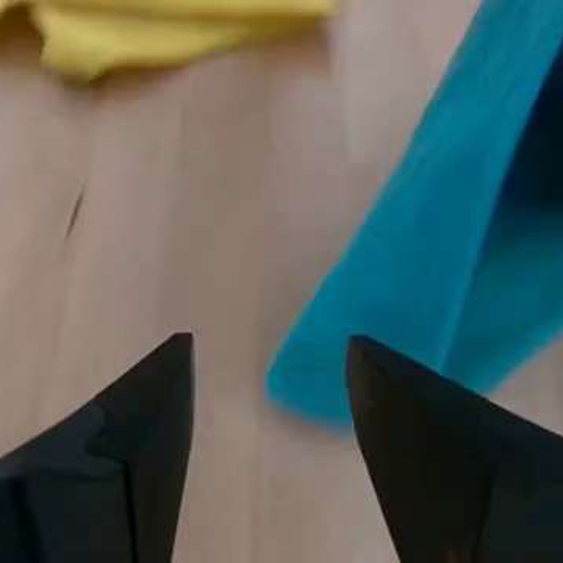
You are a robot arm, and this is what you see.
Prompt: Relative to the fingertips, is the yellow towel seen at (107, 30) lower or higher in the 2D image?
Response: higher

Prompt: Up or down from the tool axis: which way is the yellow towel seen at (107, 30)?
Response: up

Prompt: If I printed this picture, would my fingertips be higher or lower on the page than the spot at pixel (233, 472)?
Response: higher

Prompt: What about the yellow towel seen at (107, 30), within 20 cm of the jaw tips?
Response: nope

